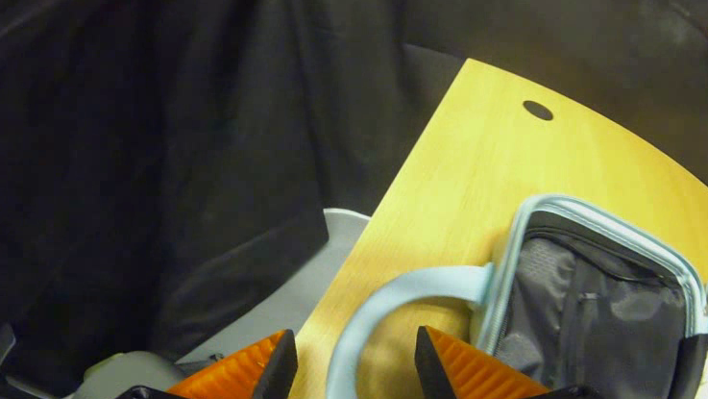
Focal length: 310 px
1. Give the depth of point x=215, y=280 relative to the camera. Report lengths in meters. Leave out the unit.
0.687
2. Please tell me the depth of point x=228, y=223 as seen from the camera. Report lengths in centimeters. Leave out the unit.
64.3
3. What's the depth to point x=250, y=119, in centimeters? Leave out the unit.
55.2
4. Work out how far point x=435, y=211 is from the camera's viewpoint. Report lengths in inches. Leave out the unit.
9.7
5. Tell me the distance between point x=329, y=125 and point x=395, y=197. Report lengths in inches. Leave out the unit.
19.0
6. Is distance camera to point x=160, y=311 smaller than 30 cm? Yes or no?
No.
